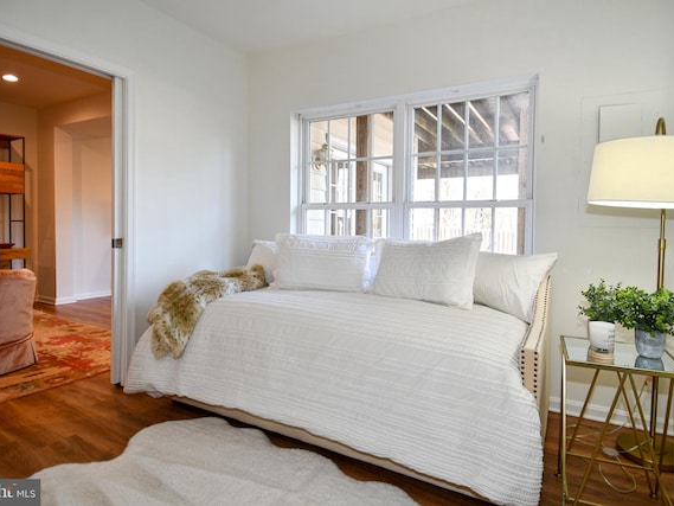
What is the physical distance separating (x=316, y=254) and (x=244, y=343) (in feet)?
2.80

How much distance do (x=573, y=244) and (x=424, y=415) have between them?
1568 millimetres

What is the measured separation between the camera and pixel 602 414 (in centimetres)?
240

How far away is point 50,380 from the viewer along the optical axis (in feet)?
9.23

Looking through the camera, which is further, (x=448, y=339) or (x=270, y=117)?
(x=270, y=117)

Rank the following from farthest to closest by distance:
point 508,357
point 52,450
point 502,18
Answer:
point 502,18
point 52,450
point 508,357

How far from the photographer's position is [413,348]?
1.65m

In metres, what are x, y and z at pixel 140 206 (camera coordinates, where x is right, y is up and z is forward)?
(-1.35, 0.32, 2.85)

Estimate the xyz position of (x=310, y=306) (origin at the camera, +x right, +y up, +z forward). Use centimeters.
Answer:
(-13, -27, 213)

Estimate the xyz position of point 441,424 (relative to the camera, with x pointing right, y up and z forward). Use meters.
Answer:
(0.38, -0.63, 1.52)

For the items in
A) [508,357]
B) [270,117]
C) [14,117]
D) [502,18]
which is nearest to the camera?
[508,357]

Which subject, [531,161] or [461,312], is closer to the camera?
[461,312]

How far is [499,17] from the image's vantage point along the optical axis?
104 inches

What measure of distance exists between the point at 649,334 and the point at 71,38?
3291 mm

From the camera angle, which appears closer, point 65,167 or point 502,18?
point 502,18

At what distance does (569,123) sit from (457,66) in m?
0.81

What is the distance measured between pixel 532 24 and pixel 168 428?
3.11 m

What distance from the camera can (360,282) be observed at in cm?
256

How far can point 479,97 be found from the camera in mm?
2849

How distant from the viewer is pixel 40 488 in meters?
1.61

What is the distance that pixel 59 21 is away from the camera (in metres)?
2.38

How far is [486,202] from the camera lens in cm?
285

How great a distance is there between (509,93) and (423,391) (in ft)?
7.00
